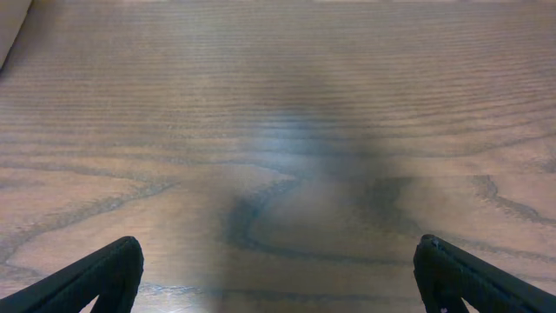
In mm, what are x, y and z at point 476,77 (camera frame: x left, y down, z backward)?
(-168, -65, -233)

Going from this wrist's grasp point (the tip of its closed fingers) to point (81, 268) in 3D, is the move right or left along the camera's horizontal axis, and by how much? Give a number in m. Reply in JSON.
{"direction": "left", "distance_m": 0.049}

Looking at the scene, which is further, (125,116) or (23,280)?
(125,116)

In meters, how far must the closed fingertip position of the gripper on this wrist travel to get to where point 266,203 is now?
0.088

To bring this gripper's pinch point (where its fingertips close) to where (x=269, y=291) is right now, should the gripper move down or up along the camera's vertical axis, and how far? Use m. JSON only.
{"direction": "down", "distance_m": 0.043}

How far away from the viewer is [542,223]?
7.16 inches

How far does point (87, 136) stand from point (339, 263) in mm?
192

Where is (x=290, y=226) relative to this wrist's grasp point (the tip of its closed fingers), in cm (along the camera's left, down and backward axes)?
(-1.0, 1.0, -8.2)

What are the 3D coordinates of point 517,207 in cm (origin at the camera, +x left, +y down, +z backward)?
(-16.1, 3.5, -18.6)

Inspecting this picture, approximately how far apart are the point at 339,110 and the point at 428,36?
0.121m

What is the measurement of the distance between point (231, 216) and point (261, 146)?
53 millimetres

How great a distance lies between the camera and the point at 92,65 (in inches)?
8.91

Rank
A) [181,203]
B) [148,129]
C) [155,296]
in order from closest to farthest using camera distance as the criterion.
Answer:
1. [155,296]
2. [181,203]
3. [148,129]

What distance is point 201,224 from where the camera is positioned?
17.6cm

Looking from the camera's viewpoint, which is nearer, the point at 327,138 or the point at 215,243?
the point at 215,243

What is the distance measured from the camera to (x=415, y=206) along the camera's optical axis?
7.28 inches

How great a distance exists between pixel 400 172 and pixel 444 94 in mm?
83

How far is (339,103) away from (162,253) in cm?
16.1

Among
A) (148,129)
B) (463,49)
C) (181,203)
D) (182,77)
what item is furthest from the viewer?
(463,49)

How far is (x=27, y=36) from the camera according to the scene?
237 mm

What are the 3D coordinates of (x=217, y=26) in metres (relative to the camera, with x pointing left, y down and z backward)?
(0.051, -0.114, -0.249)

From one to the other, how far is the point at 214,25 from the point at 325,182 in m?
0.170

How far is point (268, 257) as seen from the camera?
169 millimetres

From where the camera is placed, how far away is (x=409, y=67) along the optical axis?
235 millimetres

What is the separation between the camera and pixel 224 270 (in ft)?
0.542

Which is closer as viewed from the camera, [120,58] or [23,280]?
[23,280]

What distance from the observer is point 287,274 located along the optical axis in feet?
0.542
